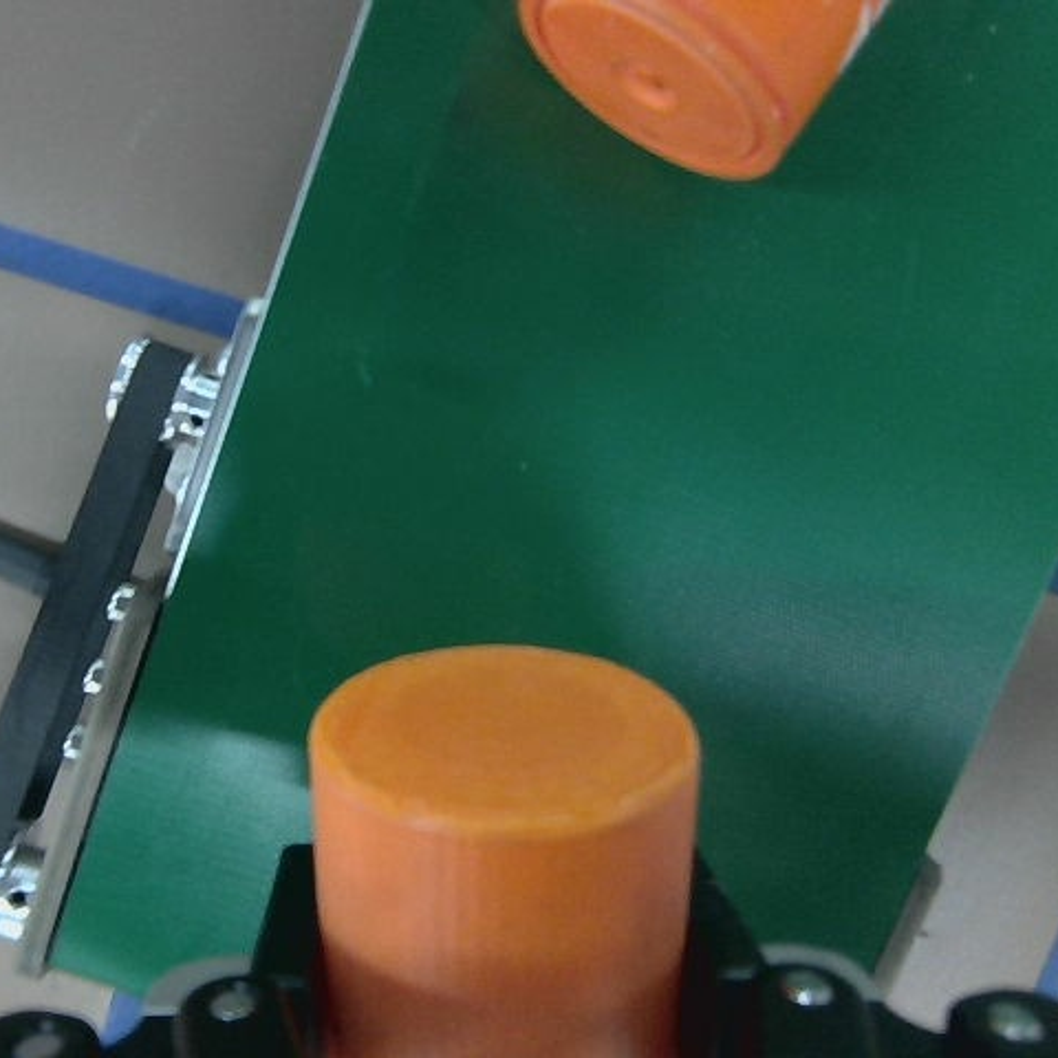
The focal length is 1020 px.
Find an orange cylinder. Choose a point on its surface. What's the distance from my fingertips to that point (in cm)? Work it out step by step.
Where the fingertips would meet: pixel (484, 899), depth ≈ 16.0 cm
Orange cylinder: pixel (503, 792), depth ≈ 13.0 cm
Forward = object depth - fingertip depth = 13.0 - 16.0 = -3.0 cm
Right of the fingertips ≈ 0.0 cm
Down from the fingertips ≈ -2.4 cm
Total distance = sqrt(forward^2 + right^2 + down^2) = sqrt((-3.0)^2 + 0.0^2 + (-2.4)^2) = 3.8 cm
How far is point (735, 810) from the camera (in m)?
0.19
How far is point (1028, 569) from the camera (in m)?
0.18
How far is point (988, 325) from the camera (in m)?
0.18
